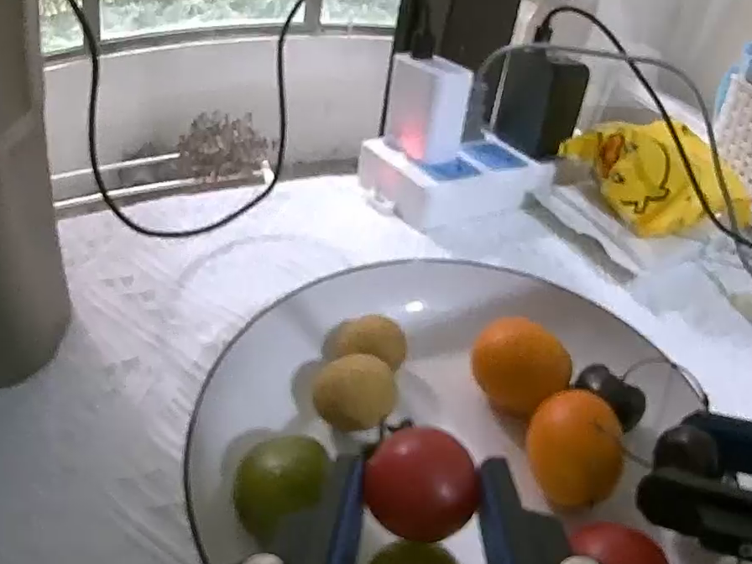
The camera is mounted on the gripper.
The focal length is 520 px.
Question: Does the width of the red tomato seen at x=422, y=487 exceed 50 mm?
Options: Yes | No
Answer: No

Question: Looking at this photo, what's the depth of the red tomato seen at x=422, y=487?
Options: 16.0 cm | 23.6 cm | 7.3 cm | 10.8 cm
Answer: 10.8 cm

